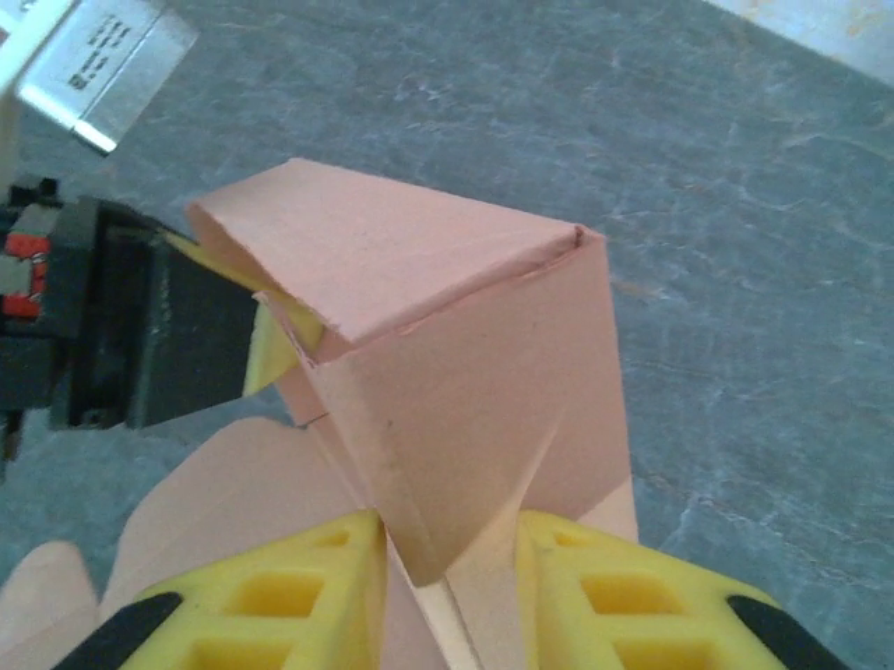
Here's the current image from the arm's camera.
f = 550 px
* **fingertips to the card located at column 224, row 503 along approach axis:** 13.7 centimetres
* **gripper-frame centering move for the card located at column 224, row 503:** 11.4 centimetres left, then 12.4 centimetres down
